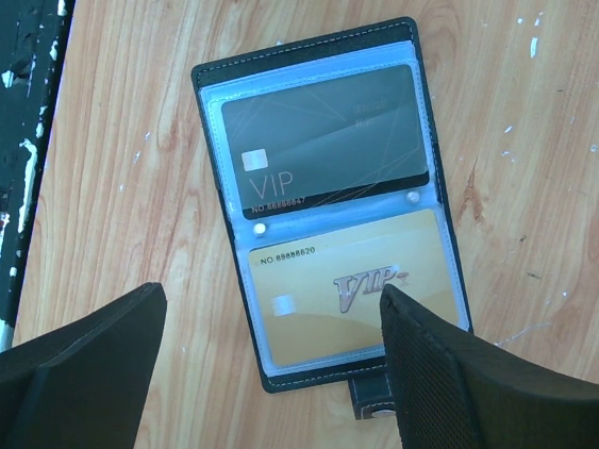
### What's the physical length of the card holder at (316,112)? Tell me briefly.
The estimated length of the card holder at (316,112) is 15.5 cm.

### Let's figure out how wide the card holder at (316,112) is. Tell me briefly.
A gripper closing on the card holder at (316,112) needs an opening of about 10.2 cm.

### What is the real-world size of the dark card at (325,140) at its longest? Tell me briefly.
At full length, the dark card at (325,140) measures close to 8.5 cm.

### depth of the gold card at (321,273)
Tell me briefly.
The gold card at (321,273) appears at a camera distance of 20.5 cm.

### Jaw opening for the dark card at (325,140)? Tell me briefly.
A grasp on the dark card at (325,140) requires a jaw opening of about 5.3 cm.

